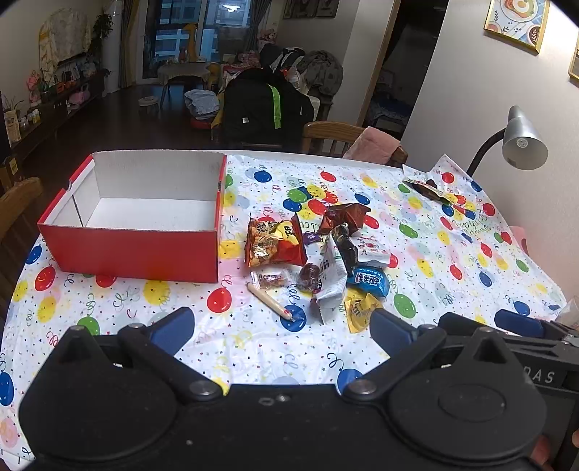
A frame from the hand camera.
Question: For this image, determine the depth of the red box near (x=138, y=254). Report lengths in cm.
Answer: 31.8 cm

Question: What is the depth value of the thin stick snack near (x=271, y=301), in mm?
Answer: 370 mm

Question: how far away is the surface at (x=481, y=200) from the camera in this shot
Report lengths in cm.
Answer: 67.5 cm

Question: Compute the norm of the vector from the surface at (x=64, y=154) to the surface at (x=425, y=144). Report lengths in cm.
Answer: 284.2 cm

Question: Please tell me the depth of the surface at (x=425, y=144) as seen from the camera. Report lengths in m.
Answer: 1.098 m

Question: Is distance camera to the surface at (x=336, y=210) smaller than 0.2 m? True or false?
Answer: False

